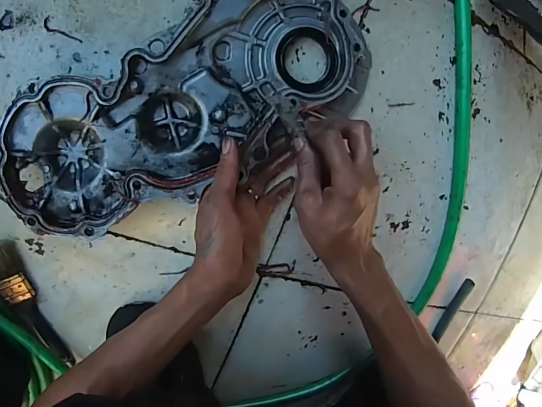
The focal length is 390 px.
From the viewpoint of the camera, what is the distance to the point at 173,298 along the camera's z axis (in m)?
0.32

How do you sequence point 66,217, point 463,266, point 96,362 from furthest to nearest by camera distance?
1. point 463,266
2. point 66,217
3. point 96,362

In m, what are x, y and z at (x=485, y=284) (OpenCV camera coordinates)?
(0.359, 0.137, 0.566)

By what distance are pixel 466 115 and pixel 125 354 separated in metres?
0.46

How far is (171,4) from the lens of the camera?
332 mm

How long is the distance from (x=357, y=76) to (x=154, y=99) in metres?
0.21

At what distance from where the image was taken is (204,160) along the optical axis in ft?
1.19

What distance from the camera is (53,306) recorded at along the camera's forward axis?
0.40 meters

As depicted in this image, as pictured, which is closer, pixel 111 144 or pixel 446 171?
pixel 111 144

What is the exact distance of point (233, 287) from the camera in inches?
13.21

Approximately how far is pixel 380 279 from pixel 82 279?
0.32 metres

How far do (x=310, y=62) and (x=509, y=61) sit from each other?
310 mm

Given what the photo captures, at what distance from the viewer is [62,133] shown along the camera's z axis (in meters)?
0.33

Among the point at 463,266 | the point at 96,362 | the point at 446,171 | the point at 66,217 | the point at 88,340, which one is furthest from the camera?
the point at 463,266

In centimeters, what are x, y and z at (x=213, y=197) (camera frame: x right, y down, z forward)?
(-4.8, -0.5, 32.6)

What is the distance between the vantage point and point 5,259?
345 mm

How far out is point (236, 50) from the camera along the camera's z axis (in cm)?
35.1

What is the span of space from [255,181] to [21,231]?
0.27m

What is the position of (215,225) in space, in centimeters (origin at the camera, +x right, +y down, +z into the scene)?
(-4.6, 1.8, 31.6)

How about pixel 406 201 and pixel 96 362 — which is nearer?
pixel 96 362

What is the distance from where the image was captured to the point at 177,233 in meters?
0.41

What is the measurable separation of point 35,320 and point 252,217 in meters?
0.31

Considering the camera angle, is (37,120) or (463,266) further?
(463,266)
